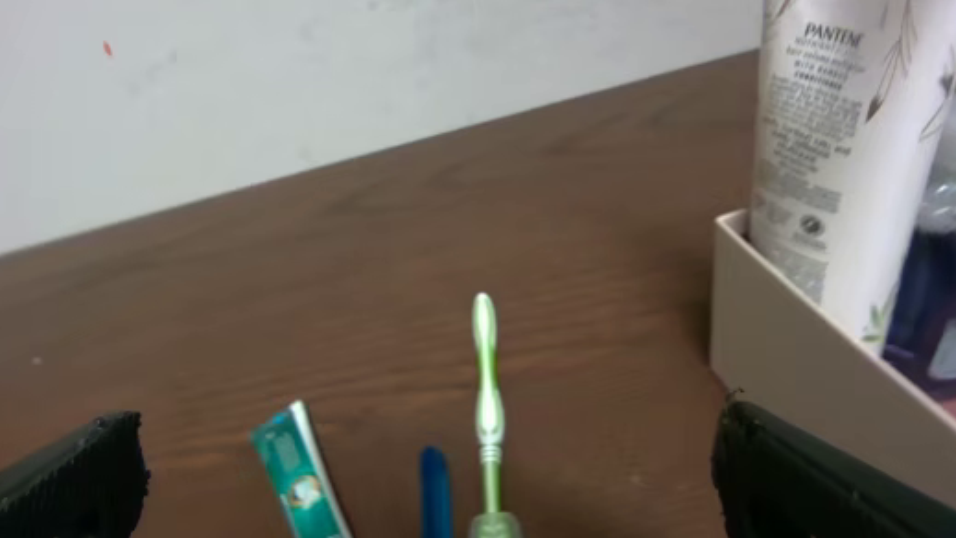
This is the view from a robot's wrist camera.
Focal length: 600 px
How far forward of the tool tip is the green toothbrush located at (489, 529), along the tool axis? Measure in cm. approx. 9.1 centimeters
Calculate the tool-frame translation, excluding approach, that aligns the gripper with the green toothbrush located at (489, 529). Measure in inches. 1.2 inches right, 5.6 inches down
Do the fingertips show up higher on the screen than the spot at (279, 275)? no
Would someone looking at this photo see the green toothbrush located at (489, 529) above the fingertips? no
